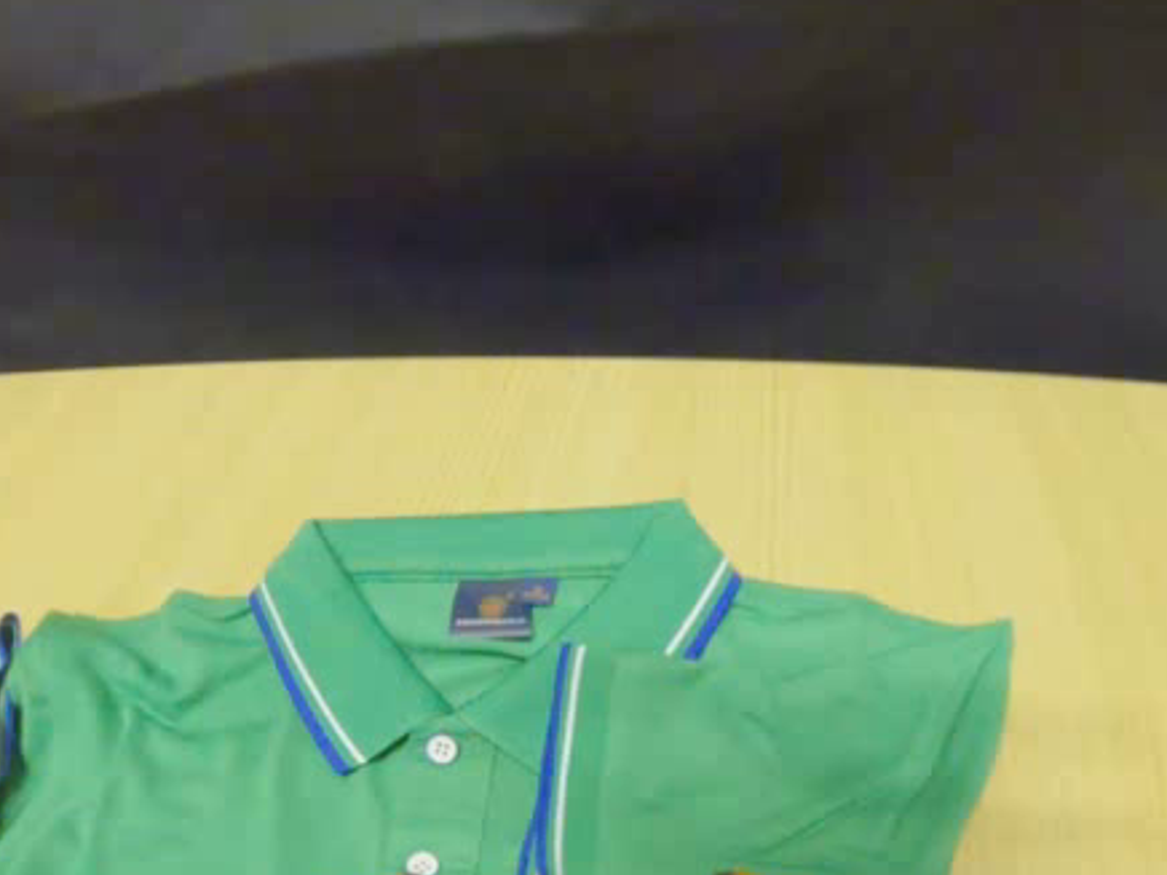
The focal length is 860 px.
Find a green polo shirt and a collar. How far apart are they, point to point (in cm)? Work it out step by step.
Green polo shirt: at (515, 707), depth ≈ 24.6 cm
Collar: at (360, 694), depth ≈ 25.5 cm
Difference across the image ≈ 4.9 cm
Depth difference = 25.5 - 24.6 = 0.9 cm
Distance = √(difference across the image² + depth difference²) = √(4.9² + 0.9²) = 5.0 cm
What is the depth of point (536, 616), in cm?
28.1
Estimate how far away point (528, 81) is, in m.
0.333
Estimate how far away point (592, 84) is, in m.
0.329
